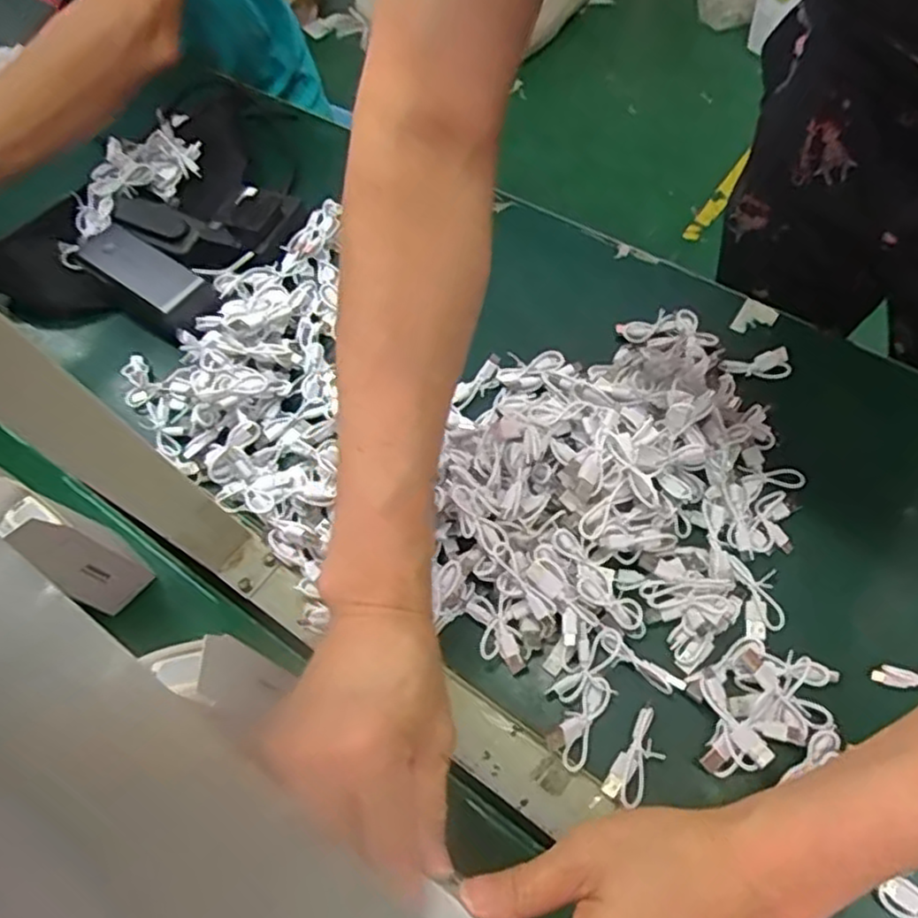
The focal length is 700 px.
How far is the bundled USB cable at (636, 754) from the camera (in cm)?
43.4
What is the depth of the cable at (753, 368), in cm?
56.5
